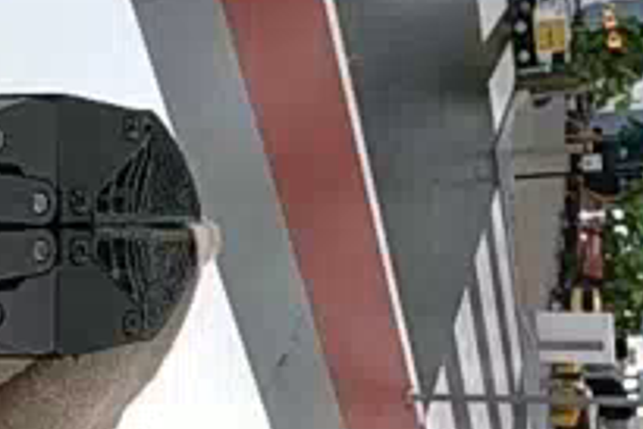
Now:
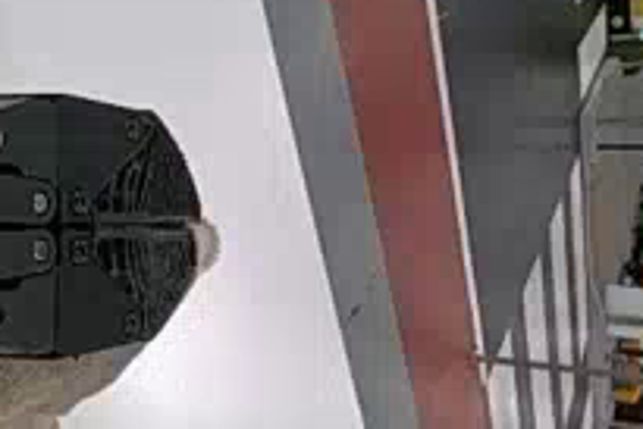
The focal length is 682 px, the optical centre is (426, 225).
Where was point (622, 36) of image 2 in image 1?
[529, 69]
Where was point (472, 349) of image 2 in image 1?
[407, 388]
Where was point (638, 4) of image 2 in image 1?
[542, 38]
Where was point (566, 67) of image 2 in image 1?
[477, 103]
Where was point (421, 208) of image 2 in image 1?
[344, 251]
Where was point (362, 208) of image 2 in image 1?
[283, 255]
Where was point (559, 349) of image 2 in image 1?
[495, 379]
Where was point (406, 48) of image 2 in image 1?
[317, 92]
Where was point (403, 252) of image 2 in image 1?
[328, 296]
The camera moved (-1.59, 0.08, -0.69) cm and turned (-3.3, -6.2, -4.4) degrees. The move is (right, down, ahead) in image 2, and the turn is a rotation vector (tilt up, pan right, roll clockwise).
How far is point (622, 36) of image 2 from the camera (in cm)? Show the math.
Match in image 1: (529, 69)
Lens distortion: small
Without the rotation = (529, 69) rotated by (3.3, 6.2, 4.4) degrees = (622, 34)
Shift in y = 34 − 36 = -2 px, too small to triangulate
Estimated depth ≈ 844.8 cm
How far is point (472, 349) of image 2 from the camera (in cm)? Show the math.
Match in image 1: (407, 388)
Lens distortion: small
Without the rotation = (407, 388) rotated by (3.3, 6.2, 4.4) degrees = (470, 348)
Shift in x = 470 − 472 = -2 px, too small to triangulate
Estimated depth ≈ 378.8 cm
